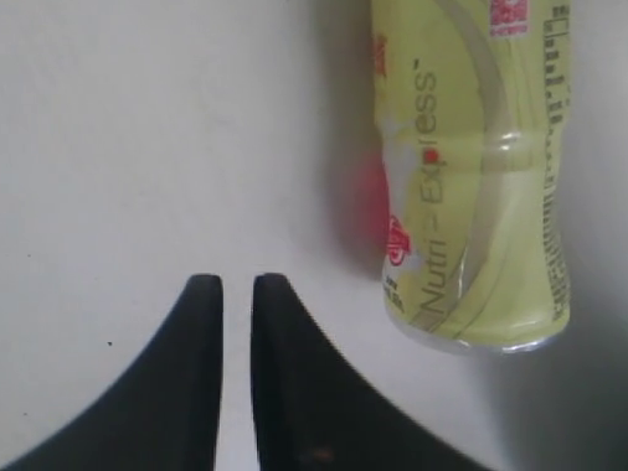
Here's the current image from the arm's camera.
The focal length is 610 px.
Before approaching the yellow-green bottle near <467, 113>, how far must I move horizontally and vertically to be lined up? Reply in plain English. Pointing the fingers straight at the yellow-green bottle near <467, 113> calls for a shift of 7.3cm right and 1.7cm up.
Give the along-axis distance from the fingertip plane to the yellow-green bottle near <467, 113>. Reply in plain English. For the fingertips to be even with the yellow-green bottle near <467, 113>, the arm must advance 8.5cm.
